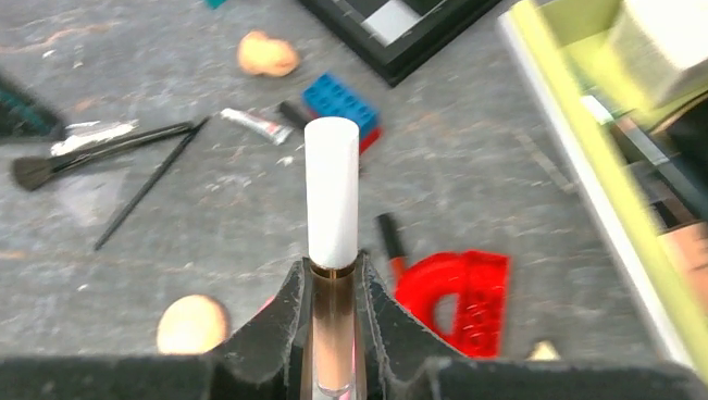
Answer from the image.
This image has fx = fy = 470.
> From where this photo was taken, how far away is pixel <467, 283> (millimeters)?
346
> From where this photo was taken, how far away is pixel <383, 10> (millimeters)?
425
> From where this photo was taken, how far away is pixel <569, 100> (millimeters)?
265
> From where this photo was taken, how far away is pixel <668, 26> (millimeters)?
277
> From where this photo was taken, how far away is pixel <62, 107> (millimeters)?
500
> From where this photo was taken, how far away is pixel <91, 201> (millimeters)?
448
